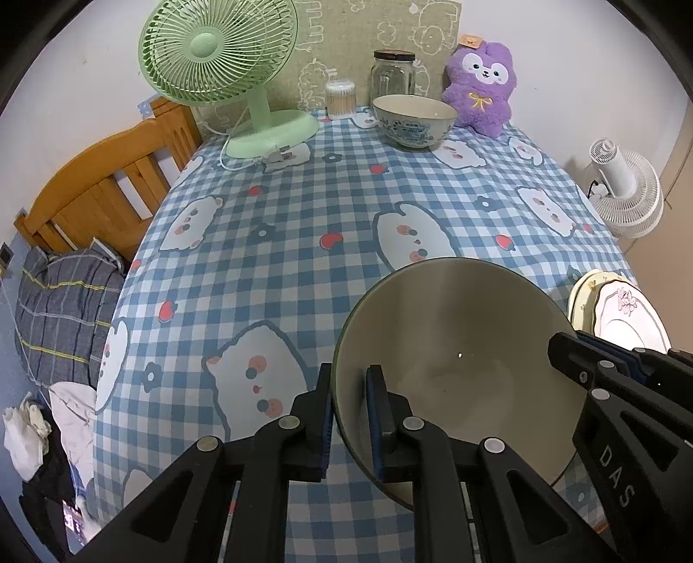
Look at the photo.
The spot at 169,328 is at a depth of 21.2 cm.
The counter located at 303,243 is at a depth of 25.5 cm.
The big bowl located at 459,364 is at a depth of 14.3 cm.
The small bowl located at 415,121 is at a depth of 27.3 cm.
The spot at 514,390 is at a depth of 12.6 cm.
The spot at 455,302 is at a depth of 14.1 cm.
